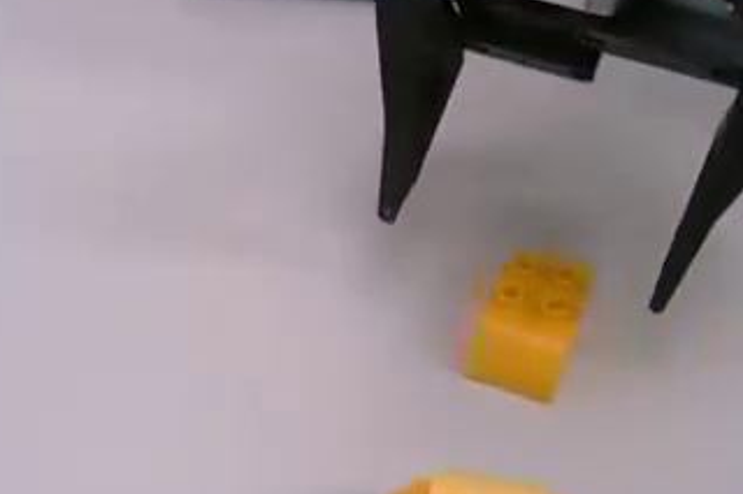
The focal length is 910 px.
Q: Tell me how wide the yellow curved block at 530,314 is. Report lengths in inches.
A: 1.3 inches wide.
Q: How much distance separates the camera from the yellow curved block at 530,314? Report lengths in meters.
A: Approximately 0.306 meters.
